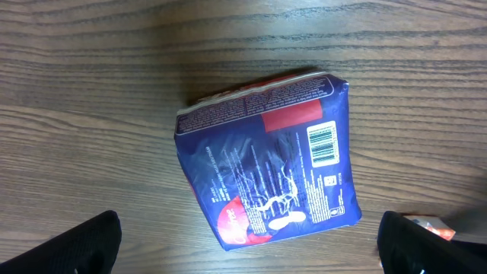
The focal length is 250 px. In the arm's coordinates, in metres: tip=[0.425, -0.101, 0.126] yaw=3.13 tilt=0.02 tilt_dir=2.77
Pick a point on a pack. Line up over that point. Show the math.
Pack: pixel (261, 136)
Where the gripper would land: (240, 138)
Error right in the image ~ 0.013 m
Error up in the image ~ 0.001 m
Image right, in the arm's axes = (cos(yaw), sin(yaw)) = (cos(3.13), sin(3.13)) = (-1.000, 0.012)
Image up, in the arm's axes = (-sin(yaw), cos(yaw)) = (-0.012, -1.000)
Move = error right * image right + error up * image up = 0.013 * (-1.000, 0.012) + 0.001 * (-0.012, -1.000) = (-0.013, -0.001) m
Target = tip + move = (0.425, -0.101) + (-0.013, -0.001) = (0.412, -0.102) m
Distance to move = sqrt((-0.013)**2 + (-0.001)**2) = 0.013 m
Lined up before moving (within 0.02 m)? 0.013 < 0.02, so yes
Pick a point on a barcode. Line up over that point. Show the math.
Barcode: pixel (322, 132)
Where the gripper would land: (240, 138)
Error right in the image ~ 0.053 m
Error up in the image ~ 0.004 m
Image right, in the arm's axes = (cos(yaw), sin(yaw)) = (cos(3.13), sin(3.13)) = (-1.000, 0.012)
Image up, in the arm's axes = (-sin(yaw), cos(yaw)) = (-0.012, -1.000)
Move = error right * image right + error up * image up = 0.053 * (-1.000, 0.012) + 0.004 * (-0.012, -1.000) = (-0.053, -0.003) m
Target = tip + move = (0.425, -0.101) + (-0.053, -0.003) = (0.372, -0.104) m
Distance to move = sqrt((-0.053)**2 + (-0.003)**2) = 0.053 m
Lined up before moving (within 0.02 m)? 0.053 >= 0.02, so no
